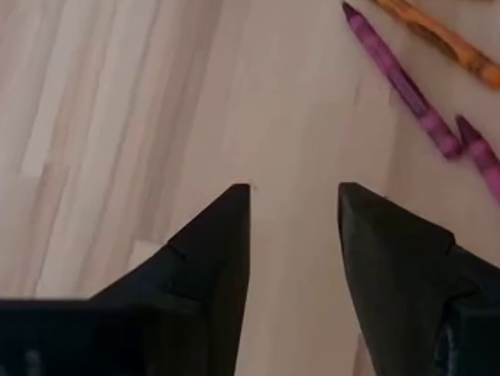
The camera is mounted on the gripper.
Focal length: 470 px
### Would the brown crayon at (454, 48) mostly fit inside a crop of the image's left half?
no

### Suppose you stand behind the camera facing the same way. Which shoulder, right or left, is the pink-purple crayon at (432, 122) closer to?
right

